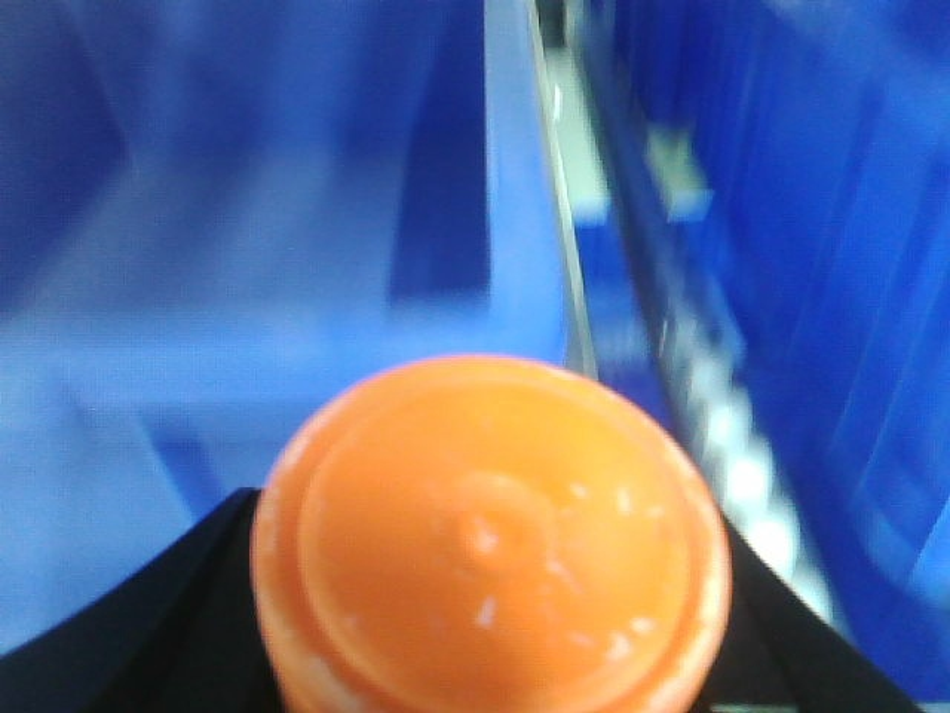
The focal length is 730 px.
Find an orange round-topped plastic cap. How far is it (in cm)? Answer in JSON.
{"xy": [486, 538], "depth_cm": 7.7}
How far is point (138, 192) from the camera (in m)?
0.55
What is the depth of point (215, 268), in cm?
48.1
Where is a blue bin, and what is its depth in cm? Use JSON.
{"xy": [269, 204], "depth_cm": 53.3}
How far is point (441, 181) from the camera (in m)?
0.54
